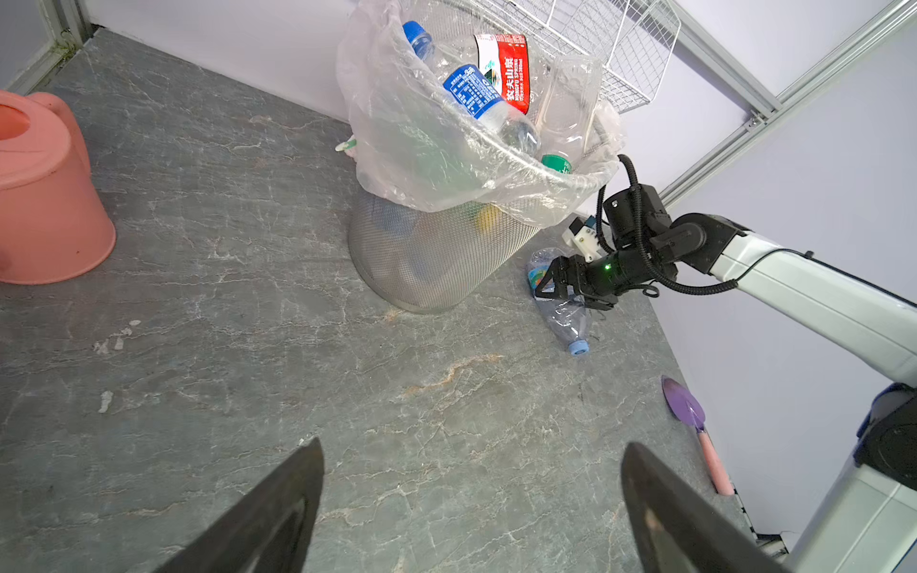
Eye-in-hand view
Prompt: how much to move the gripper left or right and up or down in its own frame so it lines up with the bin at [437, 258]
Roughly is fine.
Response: Left 0.03 meters; down 0.06 meters.

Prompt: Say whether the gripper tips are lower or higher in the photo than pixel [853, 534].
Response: Higher.

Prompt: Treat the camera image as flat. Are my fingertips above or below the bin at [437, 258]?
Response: Below.

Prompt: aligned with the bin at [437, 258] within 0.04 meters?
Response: No.

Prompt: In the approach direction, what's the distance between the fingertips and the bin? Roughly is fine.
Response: 0.28 meters.

